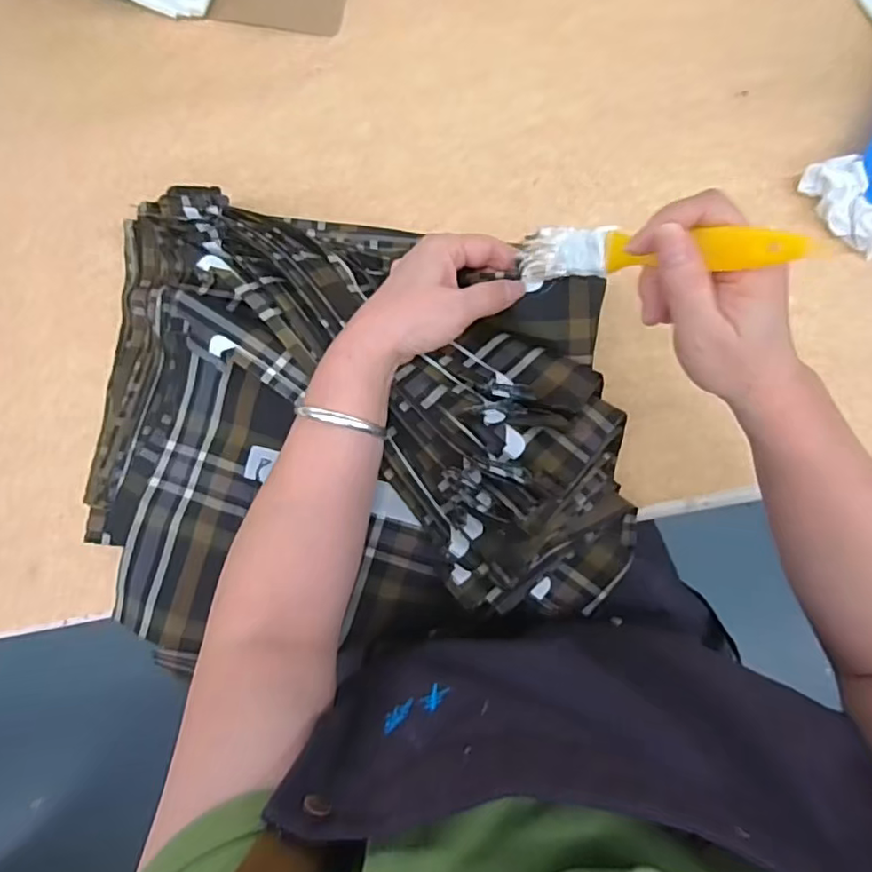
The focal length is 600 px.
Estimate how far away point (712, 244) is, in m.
0.310
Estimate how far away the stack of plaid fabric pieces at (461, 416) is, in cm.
42.3
